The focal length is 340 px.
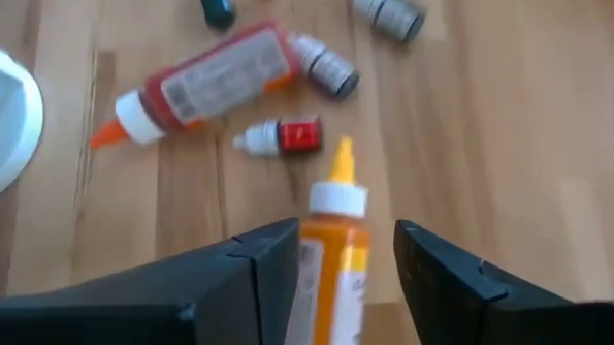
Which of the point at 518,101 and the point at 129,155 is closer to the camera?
the point at 518,101

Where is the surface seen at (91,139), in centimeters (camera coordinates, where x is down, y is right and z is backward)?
(-2.0, -13.4, -21.1)

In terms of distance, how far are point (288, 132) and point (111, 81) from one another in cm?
12.8

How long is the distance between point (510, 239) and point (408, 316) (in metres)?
0.066

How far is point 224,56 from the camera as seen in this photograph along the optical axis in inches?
6.83

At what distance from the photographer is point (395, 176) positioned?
0.181 metres

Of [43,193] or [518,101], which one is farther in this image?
[43,193]

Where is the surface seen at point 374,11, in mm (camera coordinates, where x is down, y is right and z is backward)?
(-91, 38, -189)

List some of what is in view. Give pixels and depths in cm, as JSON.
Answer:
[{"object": "small red bottle", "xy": [291, 135], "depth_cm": 17.7}, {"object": "orange tube", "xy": [335, 259], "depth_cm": 14.3}]

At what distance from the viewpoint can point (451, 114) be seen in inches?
7.22

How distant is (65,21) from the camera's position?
0.764 feet

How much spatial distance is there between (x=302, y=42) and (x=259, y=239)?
0.138 m

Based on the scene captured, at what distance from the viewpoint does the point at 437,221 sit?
0.566 ft

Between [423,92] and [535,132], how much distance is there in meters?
0.063

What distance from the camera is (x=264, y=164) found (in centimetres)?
19.2

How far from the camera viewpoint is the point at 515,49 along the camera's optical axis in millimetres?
186

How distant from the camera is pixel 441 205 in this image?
0.571ft

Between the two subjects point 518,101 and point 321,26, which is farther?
point 321,26
